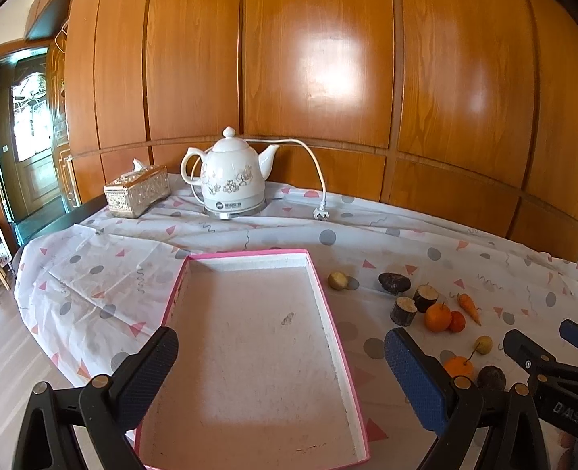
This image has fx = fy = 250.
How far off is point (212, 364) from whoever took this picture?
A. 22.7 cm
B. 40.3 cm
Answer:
A. 22.7 cm
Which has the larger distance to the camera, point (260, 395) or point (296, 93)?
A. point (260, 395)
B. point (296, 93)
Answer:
B. point (296, 93)
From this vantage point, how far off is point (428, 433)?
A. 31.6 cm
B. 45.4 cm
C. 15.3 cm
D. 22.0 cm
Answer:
C. 15.3 cm
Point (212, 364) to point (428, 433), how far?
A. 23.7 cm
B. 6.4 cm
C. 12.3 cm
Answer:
A. 23.7 cm
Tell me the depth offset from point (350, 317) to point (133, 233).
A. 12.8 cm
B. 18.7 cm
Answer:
B. 18.7 cm
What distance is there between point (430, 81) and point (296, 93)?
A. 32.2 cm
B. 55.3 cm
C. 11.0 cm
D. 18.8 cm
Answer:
A. 32.2 cm
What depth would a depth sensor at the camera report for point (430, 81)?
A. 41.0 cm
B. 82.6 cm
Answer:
A. 41.0 cm
